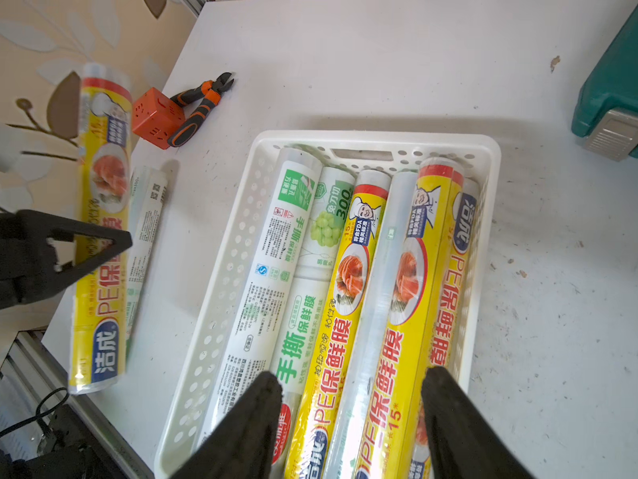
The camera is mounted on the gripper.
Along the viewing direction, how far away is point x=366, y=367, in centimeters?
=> 24.0 centimeters
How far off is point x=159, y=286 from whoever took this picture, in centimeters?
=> 43.8 centimeters
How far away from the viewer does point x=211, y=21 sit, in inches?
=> 22.1 inches
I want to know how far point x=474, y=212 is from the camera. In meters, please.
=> 0.239 meters
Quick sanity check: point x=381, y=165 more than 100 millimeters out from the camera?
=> yes
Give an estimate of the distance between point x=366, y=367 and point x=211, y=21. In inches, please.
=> 26.1 inches
